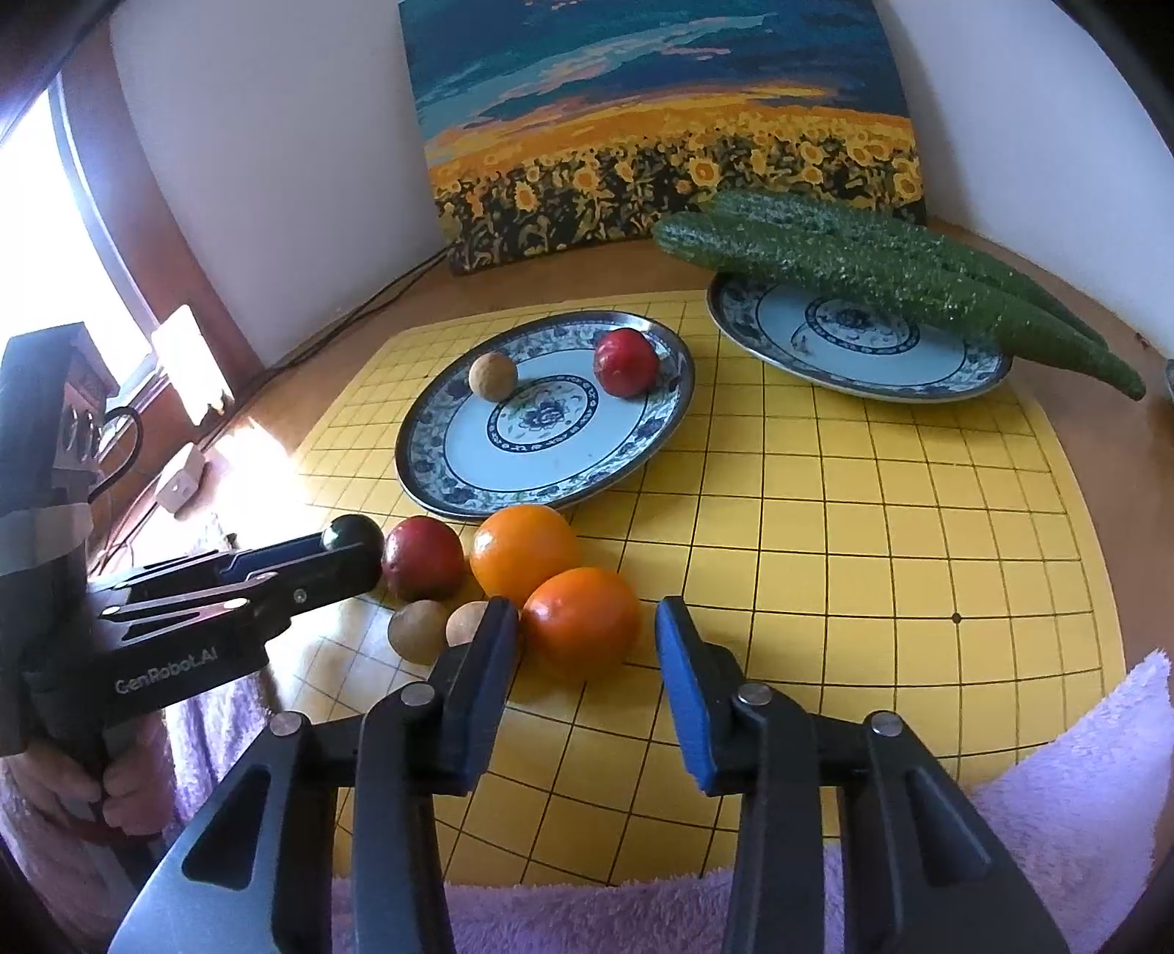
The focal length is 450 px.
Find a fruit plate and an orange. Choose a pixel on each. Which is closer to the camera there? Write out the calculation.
Fruit plate: at (560, 439), depth ~ 19.8 cm
Orange: at (523, 544), depth ~ 13.4 cm
Comparison: 13.4 < 19.8
Closer: orange
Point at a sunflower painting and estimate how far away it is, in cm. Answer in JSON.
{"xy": [572, 124], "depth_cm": 31.8}
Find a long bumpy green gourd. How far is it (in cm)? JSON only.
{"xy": [882, 279], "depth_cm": 16.1}
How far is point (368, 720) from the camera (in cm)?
6.6
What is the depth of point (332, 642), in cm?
16.2
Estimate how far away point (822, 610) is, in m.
0.123
